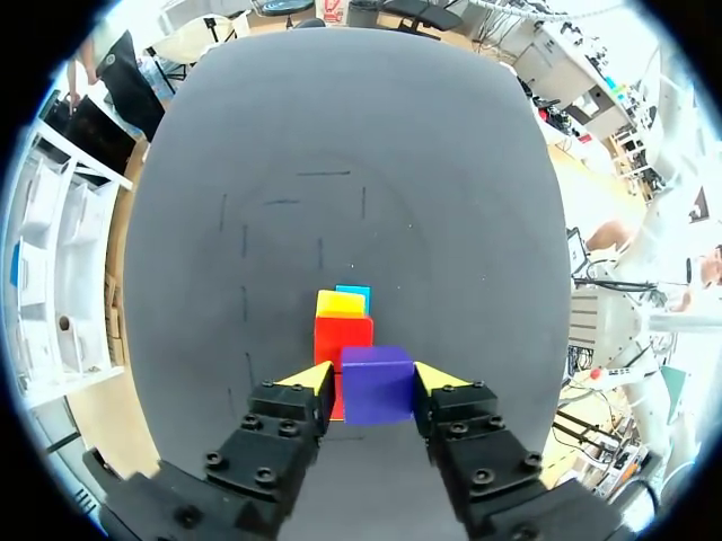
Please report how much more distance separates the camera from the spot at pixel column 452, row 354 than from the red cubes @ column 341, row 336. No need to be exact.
approx. 12cm

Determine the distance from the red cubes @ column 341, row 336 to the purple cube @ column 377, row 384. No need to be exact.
approx. 4cm

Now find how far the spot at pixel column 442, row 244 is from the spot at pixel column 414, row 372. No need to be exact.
approx. 19cm

